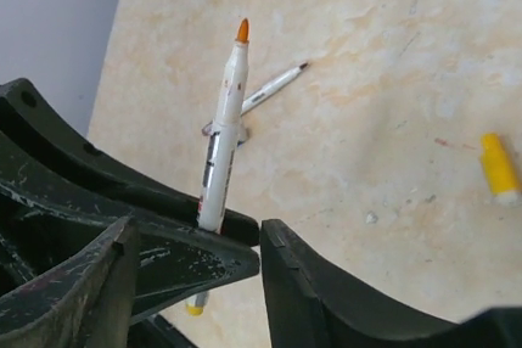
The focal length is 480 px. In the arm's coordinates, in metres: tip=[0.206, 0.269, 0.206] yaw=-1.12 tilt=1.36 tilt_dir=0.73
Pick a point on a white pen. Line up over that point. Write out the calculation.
White pen: at (222, 147)
Going straight down, the gripper lands at: (476, 277)
Error right in the picture ≈ -0.002 m
Error up in the picture ≈ 0.032 m
Picture right, in the arm's axes = (cos(yaw), sin(yaw)) = (cos(-1.12), sin(-1.12)) = (0.436, -0.900)
Picture up, in the arm's axes = (-sin(yaw), cos(yaw)) = (0.900, 0.436)
Move = error right × picture right + error up × picture up = -0.002 × (0.436, -0.900) + 0.032 × (0.900, 0.436) = (0.028, 0.016) m
Goal = tip + move = (0.206, 0.269) + (0.028, 0.016) = (0.234, 0.285) m
Distance to move = √(0.028² + 0.016²) = 0.032 m
Lined up before the move (within 0.02 m)? 0.032 ≥ 0.02, so no
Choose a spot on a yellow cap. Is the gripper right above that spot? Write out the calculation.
Yellow cap: at (495, 162)
Going straight down, the gripper lands at: (476, 277)
Error right in the picture ≈ 0.027 m
Error up in the picture ≈ 0.057 m
Picture right, in the arm's axes = (cos(yaw), sin(yaw)) = (cos(-1.12), sin(-1.12)) = (0.436, -0.900)
Picture up, in the arm's axes = (-sin(yaw), cos(yaw)) = (0.900, 0.436)
Move = error right × picture right + error up × picture up = 0.027 × (0.436, -0.900) + 0.057 × (0.900, 0.436) = (0.063, 0.001) m
Goal = tip + move = (0.206, 0.269) + (0.063, 0.001) = (0.269, 0.270) m
Distance to move = √(0.063² + 0.001²) = 0.063 m
Lined up (within 0.02 m)? 0.063 ≥ 0.02, so no
